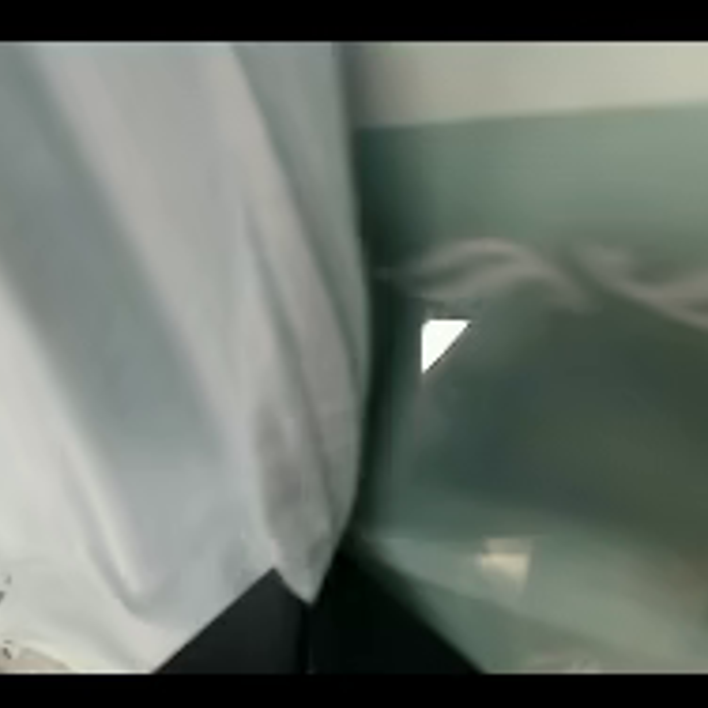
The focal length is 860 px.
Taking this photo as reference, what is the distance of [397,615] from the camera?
0.151 m

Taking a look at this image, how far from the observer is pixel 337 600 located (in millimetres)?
158

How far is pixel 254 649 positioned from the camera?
13.5cm

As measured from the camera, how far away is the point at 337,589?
6.34 inches

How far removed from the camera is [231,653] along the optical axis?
0.438 ft

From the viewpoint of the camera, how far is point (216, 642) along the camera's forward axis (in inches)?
5.44

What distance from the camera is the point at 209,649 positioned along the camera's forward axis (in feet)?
0.441
